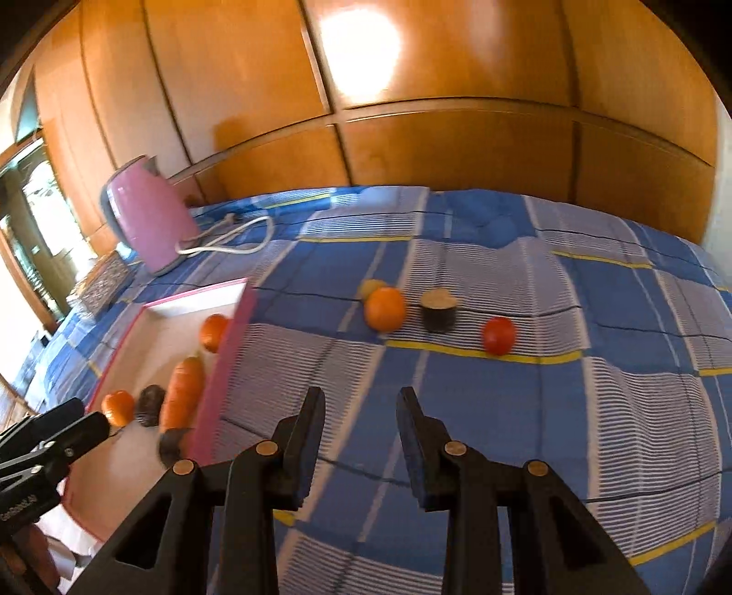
Need depth of the surface at (481, 110) from the camera. Measure in centimetres.
30.3
Would you say the surface at (516, 475) lies more than 10 centimeters from where the camera is? Reply YES or NO.
NO.
Range to the surface at (510, 394)? Measure in centimetres.
17.3
depth from camera for the surface at (339, 225)
Measure in centimetres.
38.3
So how far away from us is the surface at (287, 352) in this picture? Measure in centimetres.
24.3
Need depth of the surface at (298, 241) from the camera. Measure in centimetres.
38.6
